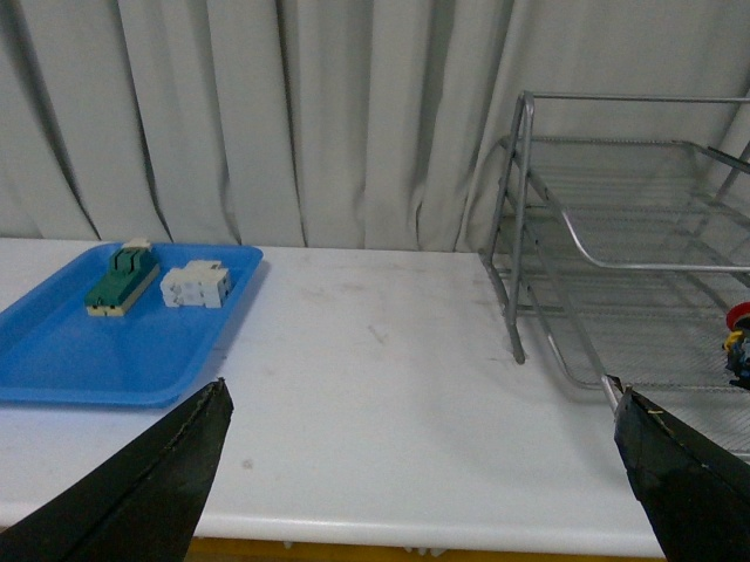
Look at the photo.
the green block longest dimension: 12cm
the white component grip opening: 8cm
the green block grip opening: 5cm
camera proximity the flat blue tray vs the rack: the rack
